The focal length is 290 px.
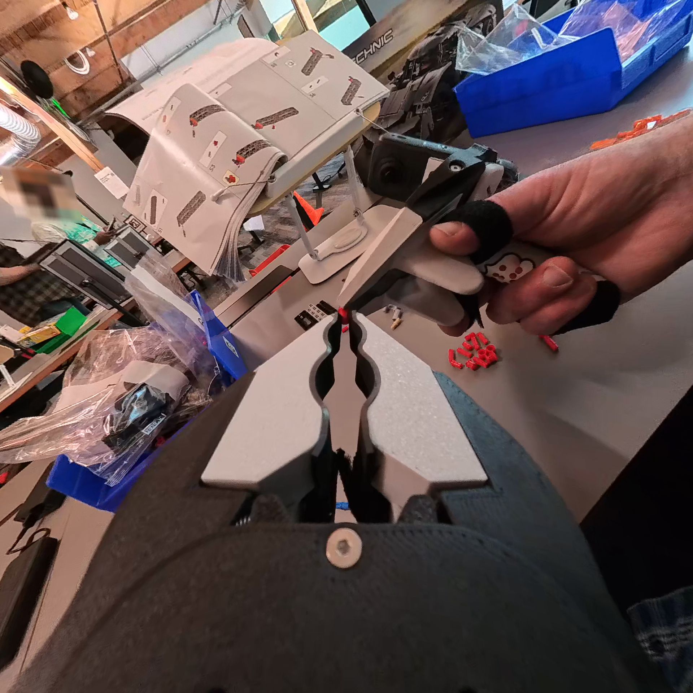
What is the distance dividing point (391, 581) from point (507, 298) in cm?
17.7

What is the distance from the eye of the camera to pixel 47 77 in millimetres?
4112

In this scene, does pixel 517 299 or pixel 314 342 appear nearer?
pixel 314 342

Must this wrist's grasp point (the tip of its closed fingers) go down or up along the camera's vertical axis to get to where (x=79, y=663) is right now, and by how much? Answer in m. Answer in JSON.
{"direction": "down", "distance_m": 0.057}

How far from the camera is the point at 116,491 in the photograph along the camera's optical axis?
12.68 inches

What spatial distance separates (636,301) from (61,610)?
63.4cm

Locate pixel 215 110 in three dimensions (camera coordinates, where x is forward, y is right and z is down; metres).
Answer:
(0.430, -0.194, -0.349)

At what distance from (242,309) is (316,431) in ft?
2.045

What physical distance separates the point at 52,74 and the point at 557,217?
767.2cm

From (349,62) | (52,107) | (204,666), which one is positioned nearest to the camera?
(204,666)

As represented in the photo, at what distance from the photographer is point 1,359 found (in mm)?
1493

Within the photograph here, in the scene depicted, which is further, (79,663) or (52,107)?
(52,107)

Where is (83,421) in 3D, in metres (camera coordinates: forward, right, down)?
(0.306, -0.277, 0.079)

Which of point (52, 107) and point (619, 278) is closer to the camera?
point (619, 278)

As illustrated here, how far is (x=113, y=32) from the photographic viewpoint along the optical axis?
4.571 m

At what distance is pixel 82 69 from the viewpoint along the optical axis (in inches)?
184.20

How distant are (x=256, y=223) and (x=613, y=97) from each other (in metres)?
4.131

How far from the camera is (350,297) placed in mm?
148

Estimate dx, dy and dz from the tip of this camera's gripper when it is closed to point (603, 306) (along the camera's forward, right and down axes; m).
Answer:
(0.014, 0.146, -0.007)

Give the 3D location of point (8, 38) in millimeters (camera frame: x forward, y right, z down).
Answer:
(3749, -4354, -3967)

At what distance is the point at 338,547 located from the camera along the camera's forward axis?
0.051m

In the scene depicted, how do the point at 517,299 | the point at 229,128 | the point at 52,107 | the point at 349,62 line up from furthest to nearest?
the point at 52,107
the point at 349,62
the point at 229,128
the point at 517,299

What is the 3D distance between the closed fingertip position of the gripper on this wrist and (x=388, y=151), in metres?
0.165

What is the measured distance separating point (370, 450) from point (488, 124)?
29.91 inches

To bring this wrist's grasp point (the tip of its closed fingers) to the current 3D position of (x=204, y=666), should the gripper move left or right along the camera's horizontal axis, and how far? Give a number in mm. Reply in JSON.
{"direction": "left", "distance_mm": 19}

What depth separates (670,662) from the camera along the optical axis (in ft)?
0.387

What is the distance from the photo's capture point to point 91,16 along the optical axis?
4169 millimetres
